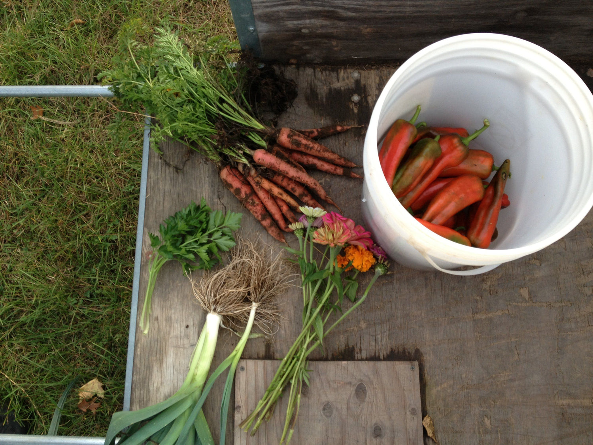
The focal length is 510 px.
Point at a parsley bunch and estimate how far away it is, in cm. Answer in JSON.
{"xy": [189, 244], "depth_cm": 84.7}
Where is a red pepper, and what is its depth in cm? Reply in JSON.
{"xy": [444, 161], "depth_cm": 80.9}
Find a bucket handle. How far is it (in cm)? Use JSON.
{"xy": [459, 272], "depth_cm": 76.6}
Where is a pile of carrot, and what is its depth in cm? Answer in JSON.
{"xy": [286, 176], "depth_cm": 91.2}
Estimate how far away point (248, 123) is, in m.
0.880
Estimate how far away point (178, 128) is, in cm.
83.6
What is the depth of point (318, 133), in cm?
91.1
